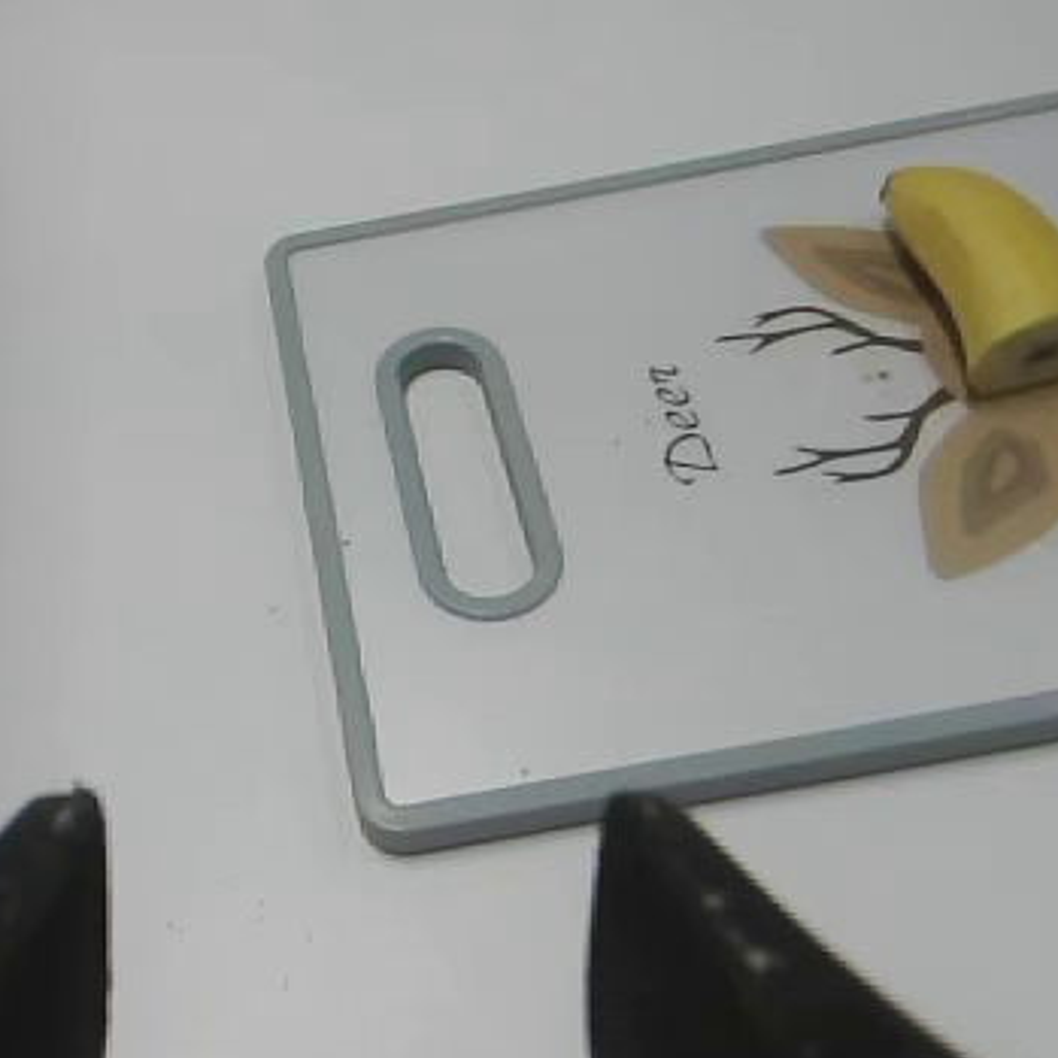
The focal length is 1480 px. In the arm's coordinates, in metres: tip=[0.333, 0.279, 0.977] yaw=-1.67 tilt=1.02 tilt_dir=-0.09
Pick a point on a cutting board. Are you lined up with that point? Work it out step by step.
Cutting board: at (616, 707)
Spot straight below the gripper: below the picture
Gap right in the picture ~ 0.068 m
Gap up in the picture ~ 0.140 m
Picture right, in the arm's axes = (cos(yaw), sin(yaw)) = (cos(-1.67), sin(-1.67)) = (-0.099, -0.995)
Picture up, in the arm's axes = (-sin(yaw), cos(yaw)) = (0.995, -0.099)
Move = gap right * picture right + gap up * picture up = 0.068 * (-0.099, -0.995) + 0.140 * (0.995, -0.099) = (0.133, -0.082) m
New position = tip + move = (0.333, 0.279) + (0.133, -0.082) = (0.466, 0.197) m
Distance to move = sqrt(0.133**2 + (-0.082)**2) = 0.156 m
Lined up (within 0.02 m)? 0.156 >= 0.02, so no
